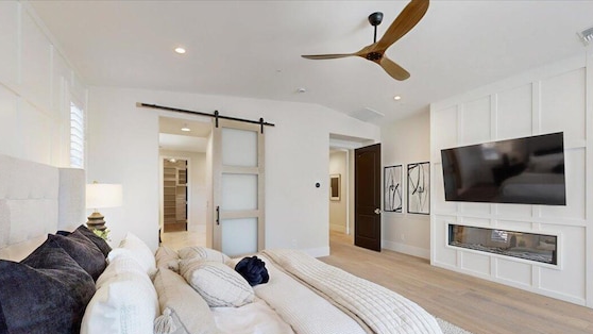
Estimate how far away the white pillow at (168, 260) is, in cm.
207.8
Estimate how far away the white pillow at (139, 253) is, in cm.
184.0
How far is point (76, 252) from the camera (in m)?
1.39
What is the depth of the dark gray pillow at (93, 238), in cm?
187.2
